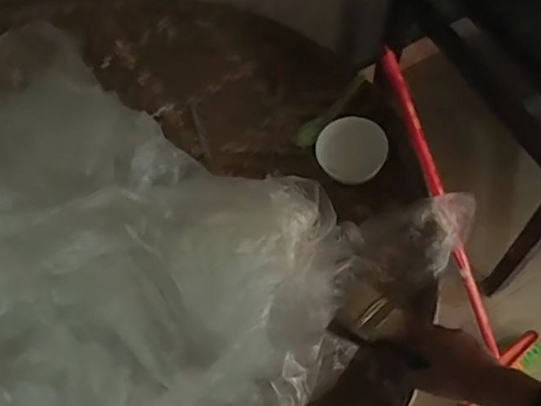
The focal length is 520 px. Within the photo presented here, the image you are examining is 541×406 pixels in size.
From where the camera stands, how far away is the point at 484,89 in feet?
4.13

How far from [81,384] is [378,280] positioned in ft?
1.45

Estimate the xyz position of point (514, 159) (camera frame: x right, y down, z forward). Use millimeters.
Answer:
(784, -128, 1691)

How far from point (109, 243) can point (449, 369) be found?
1.573ft

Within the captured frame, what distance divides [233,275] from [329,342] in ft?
0.50

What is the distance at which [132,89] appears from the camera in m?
1.01

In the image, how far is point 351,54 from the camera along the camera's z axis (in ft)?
5.34

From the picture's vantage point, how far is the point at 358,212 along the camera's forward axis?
0.88m

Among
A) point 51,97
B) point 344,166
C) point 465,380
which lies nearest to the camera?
point 465,380

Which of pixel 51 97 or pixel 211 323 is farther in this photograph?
pixel 51 97

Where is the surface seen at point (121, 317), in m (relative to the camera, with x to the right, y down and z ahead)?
(-0.191, 0.151, 0.668)

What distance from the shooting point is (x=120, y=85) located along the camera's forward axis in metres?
1.01

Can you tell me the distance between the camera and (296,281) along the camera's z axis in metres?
0.69

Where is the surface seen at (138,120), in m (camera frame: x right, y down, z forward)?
(-0.226, -0.134, 0.940)

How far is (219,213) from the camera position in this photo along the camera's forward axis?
74.4 cm

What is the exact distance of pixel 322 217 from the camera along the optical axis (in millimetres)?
745

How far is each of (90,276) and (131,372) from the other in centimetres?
14.9

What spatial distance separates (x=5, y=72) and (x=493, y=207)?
1505mm

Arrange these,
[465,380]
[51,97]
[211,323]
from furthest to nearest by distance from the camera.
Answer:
1. [51,97]
2. [211,323]
3. [465,380]

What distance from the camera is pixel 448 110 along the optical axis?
176.4 centimetres

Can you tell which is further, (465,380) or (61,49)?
(61,49)

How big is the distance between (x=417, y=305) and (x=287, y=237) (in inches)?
9.78

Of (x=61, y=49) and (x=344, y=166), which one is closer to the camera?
(x=344, y=166)
